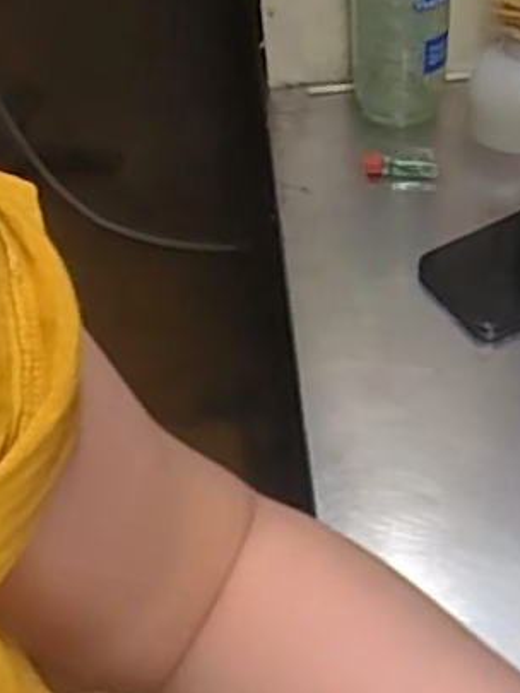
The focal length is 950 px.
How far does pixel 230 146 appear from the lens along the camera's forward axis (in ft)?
6.159

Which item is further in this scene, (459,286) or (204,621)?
(459,286)

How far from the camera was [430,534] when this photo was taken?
0.502m

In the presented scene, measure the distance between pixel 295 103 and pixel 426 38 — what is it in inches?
5.42

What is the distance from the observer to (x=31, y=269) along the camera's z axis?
0.263 meters

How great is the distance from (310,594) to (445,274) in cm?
46.5

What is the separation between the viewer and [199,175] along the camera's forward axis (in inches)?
74.99

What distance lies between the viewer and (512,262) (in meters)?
0.755

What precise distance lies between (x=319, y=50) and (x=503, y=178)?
0.179 m

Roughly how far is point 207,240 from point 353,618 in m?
1.441

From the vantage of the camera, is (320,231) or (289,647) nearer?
(289,647)

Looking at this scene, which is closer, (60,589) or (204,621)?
(60,589)

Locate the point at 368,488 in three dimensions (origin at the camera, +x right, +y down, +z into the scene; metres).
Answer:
(0.059, 0.076, 0.522)

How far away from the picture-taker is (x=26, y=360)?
10.13 inches

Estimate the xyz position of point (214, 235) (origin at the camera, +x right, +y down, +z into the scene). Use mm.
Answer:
(-83, -204, 1741)

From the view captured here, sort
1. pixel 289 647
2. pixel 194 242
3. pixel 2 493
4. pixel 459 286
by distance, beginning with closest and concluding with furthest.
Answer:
1. pixel 2 493
2. pixel 289 647
3. pixel 459 286
4. pixel 194 242

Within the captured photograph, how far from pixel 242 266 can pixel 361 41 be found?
1005 mm

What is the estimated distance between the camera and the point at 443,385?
56.5 cm

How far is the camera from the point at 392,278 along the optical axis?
63.1 cm

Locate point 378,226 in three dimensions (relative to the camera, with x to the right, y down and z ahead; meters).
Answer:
(0.084, -0.085, 0.667)

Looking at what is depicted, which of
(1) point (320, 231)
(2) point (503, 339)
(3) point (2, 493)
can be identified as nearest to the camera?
(3) point (2, 493)

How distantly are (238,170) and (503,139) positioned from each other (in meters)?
1.190

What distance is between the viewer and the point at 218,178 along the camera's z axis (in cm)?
187.5
